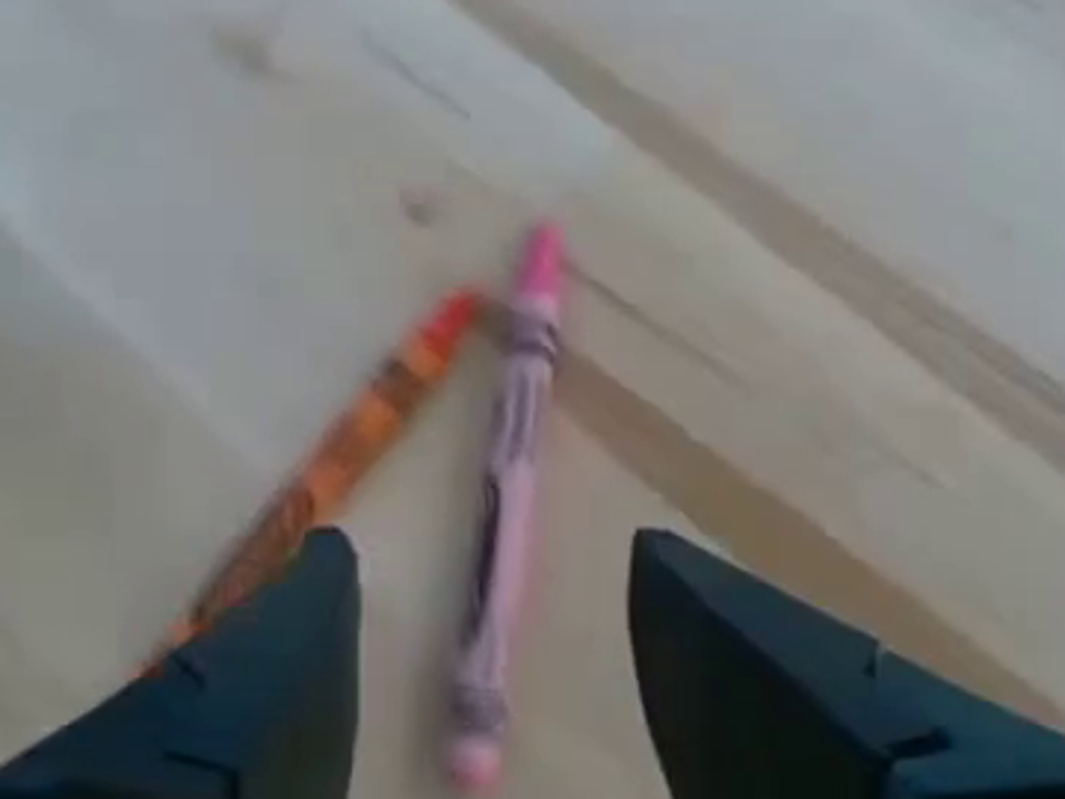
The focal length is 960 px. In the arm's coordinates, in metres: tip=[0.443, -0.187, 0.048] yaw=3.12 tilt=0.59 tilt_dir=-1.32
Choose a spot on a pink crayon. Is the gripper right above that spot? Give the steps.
Pink crayon: at (480, 711)
Going straight down, the gripper lands at: (537, 579)
Error right in the image ≈ -0.011 m
Error up in the image ≈ -0.021 m
Image right, in the arm's axes = (cos(yaw), sin(yaw)) = (cos(3.12), sin(3.12)) = (-1.000, 0.022)
Image up, in the arm's axes = (-sin(yaw), cos(yaw)) = (-0.022, -1.000)
Move = error right * image right + error up * image up = -0.011 * (-1.000, 0.022) + (-0.021) * (-0.022, -1.000) = (0.011, 0.021) m
New position = tip + move = (0.443, -0.187) + (0.011, 0.021) = (0.454, -0.166) m
Distance to move = sqrt(0.011^2 + 0.021^2) = 0.024 m
Lined up (within 0.02 m)? 0.024 >= 0.02, so no
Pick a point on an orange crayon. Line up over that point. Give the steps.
Orange crayon: at (371, 424)
Going straight down, the gripper lands at: (537, 579)
Error right in the image ≈ -0.028 m
Error up in the image ≈ 0.025 m
Image right, in the arm's axes = (cos(yaw), sin(yaw)) = (cos(3.12), sin(3.12)) = (-1.000, 0.022)
Image up, in the arm's axes = (-sin(yaw), cos(yaw)) = (-0.022, -1.000)
Move = error right * image right + error up * image up = -0.028 * (-1.000, 0.022) + 0.025 * (-0.022, -1.000) = (0.027, -0.026) m
New position = tip + move = (0.443, -0.187) + (0.027, -0.026) = (0.470, -0.213) m
Distance to move = sqrt(0.027^2 + (-0.026)^2) = 0.037 m
Lined up before the move (within 0.02 m)? 0.037 >= 0.02, so no
